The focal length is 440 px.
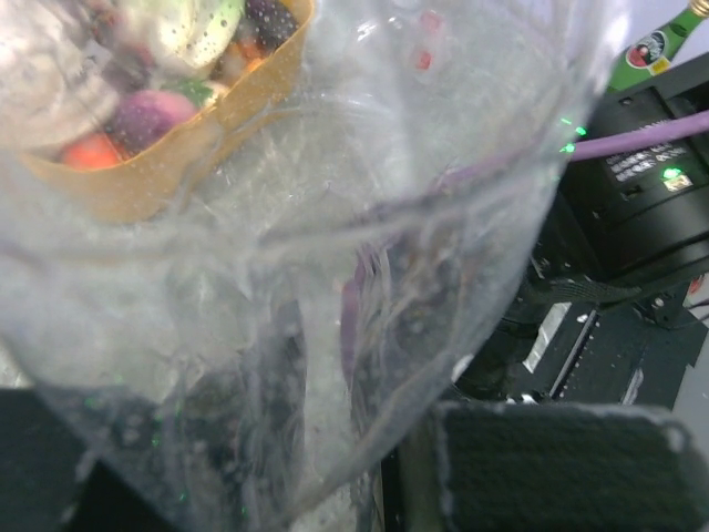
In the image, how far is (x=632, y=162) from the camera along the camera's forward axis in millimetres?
175

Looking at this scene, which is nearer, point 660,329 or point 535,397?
point 535,397

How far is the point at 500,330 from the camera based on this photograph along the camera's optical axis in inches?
9.93

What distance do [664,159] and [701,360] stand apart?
0.469 metres

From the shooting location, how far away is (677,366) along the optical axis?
494mm

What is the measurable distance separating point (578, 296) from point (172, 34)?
357 mm

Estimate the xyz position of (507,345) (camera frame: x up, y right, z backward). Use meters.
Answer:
(-0.044, 0.090, -0.251)

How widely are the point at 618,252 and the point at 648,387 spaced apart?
38.8cm

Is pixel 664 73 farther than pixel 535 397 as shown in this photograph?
No

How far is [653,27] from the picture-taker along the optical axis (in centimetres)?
53.9

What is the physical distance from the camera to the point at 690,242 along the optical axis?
16.5 cm

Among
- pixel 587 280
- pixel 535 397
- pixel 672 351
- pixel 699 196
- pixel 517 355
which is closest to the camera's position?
pixel 699 196

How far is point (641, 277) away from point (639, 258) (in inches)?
0.41

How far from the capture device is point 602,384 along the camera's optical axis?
463 millimetres

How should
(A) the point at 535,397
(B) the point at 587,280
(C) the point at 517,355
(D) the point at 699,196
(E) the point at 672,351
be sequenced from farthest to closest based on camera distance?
1. (E) the point at 672,351
2. (A) the point at 535,397
3. (C) the point at 517,355
4. (B) the point at 587,280
5. (D) the point at 699,196

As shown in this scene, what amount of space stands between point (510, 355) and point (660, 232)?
0.369 feet

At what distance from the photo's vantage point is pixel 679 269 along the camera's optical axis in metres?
0.170

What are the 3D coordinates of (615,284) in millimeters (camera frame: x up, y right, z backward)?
(-7, 115, -189)

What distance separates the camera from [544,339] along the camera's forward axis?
18.50 inches

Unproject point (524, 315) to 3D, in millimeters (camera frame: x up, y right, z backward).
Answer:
(-26, 96, -242)

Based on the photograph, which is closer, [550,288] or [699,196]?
[699,196]

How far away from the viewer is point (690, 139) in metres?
0.167
